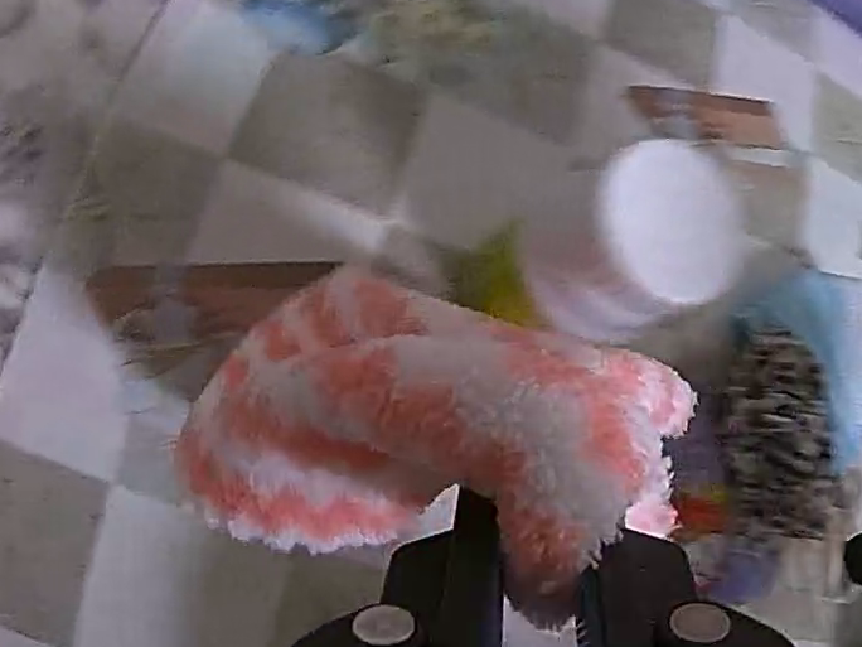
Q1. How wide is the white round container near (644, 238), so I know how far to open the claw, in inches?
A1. 1.8 in

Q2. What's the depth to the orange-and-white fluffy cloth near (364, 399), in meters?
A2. 0.115 m

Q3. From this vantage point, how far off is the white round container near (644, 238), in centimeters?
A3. 21.3 cm

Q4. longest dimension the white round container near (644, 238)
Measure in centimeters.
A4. 7.2 cm

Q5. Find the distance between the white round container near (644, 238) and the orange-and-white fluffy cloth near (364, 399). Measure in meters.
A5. 0.117 m

